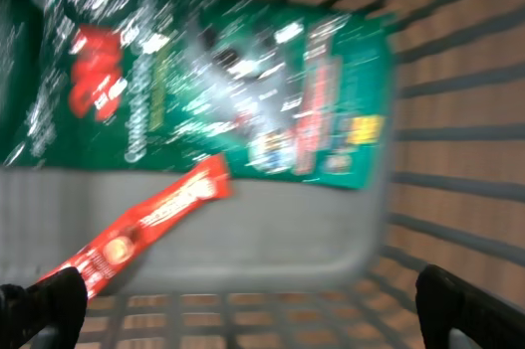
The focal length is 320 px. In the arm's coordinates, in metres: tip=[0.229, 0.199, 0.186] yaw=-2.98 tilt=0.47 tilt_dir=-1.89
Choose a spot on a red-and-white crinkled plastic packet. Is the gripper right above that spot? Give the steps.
Red-and-white crinkled plastic packet: at (146, 221)
Going straight down, the gripper lands at: (204, 204)
Offset right in the image ≈ -0.043 m
Offset up in the image ≈ -0.011 m
Image right, in the arm's axes = (cos(yaw), sin(yaw)) = (cos(-2.98), sin(-2.98)) = (-0.987, -0.161)
Image up, in the arm's axes = (-sin(yaw), cos(yaw)) = (0.161, -0.987)
Move = offset right * image right + offset up * image up = -0.043 * (-0.987, -0.161) + (-0.011) * (0.161, -0.987) = (0.041, 0.018) m
New position = tip + move = (0.229, 0.199) + (0.041, 0.018) = (0.270, 0.217) m
Distance to move = sqrt(0.041^2 + 0.018^2) = 0.045 m
Lined up (within 0.02 m)? 0.045 >= 0.02, so no
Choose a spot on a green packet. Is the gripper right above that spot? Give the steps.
Green packet: at (188, 76)
Going straight down, the gripper lands at: (204, 204)
Offset right in the image ≈ -0.013 m
Offset up in the image ≈ 0.096 m
Image right, in the arm's axes = (cos(yaw), sin(yaw)) = (cos(-2.98), sin(-2.98)) = (-0.987, -0.161)
Image up, in the arm's axes = (-sin(yaw), cos(yaw)) = (0.161, -0.987)
Move = offset right * image right + offset up * image up = -0.013 * (-0.987, -0.161) + 0.096 * (0.161, -0.987) = (0.028, -0.093) m
New position = tip + move = (0.229, 0.199) + (0.028, -0.093) = (0.257, 0.106) m
Distance to move = sqrt(0.028^2 + (-0.093)^2) = 0.097 m
Lined up (within 0.02 m)? 0.097 >= 0.02, so no
